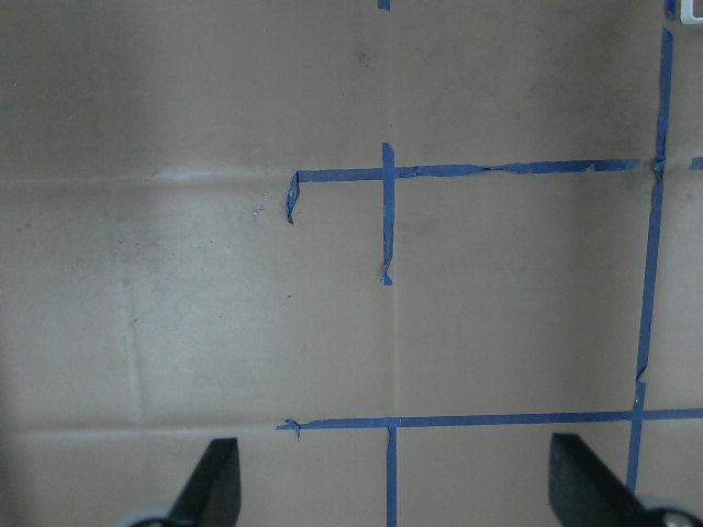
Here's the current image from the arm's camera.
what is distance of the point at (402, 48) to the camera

Around 43.3 cm.

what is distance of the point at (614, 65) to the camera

Around 43.4 cm.

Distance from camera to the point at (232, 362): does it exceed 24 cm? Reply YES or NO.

YES.

